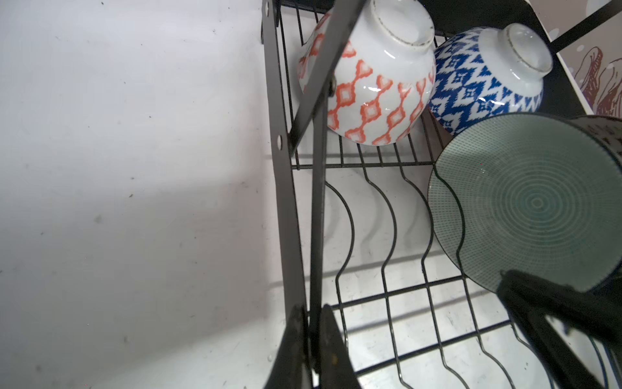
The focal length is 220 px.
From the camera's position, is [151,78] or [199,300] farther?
[151,78]

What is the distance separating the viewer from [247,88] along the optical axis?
0.584 feet

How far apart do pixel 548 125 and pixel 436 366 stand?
16.6 cm

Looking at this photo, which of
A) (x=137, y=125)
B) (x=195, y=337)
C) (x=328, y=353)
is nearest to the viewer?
(x=328, y=353)

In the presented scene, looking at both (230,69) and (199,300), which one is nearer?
(199,300)

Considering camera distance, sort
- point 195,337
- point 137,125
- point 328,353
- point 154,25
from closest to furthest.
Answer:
point 328,353
point 195,337
point 137,125
point 154,25

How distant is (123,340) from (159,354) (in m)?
0.020

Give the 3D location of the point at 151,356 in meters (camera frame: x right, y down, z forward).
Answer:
(-0.088, 0.086, 0.121)

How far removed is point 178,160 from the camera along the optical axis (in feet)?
0.493

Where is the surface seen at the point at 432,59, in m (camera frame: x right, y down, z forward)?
(0.091, -0.090, 0.161)

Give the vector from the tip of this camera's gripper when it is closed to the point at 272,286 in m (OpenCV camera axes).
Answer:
(-0.025, 0.010, 0.050)

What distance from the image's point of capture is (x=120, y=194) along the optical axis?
0.136 metres

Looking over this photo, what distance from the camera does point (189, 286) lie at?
0.438 feet

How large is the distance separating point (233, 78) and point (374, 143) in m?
0.125

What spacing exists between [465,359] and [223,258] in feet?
0.617

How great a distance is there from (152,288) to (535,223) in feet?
0.803

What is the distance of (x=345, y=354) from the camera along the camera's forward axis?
6.7cm

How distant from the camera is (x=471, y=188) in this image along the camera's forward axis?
0.168 m

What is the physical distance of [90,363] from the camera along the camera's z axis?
4.48 inches

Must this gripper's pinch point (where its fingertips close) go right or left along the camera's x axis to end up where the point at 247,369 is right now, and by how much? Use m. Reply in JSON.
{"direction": "left", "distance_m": 0.037}

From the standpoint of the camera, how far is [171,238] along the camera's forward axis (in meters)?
0.137

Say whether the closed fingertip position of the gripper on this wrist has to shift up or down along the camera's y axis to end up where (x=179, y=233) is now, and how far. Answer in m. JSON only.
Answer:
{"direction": "up", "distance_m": 0.025}

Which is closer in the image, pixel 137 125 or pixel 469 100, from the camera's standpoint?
pixel 137 125

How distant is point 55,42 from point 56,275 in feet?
0.483

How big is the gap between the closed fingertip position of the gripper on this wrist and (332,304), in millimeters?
63

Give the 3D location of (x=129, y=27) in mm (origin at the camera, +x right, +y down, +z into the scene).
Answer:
(-138, -117, 167)

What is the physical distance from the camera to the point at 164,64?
166 millimetres
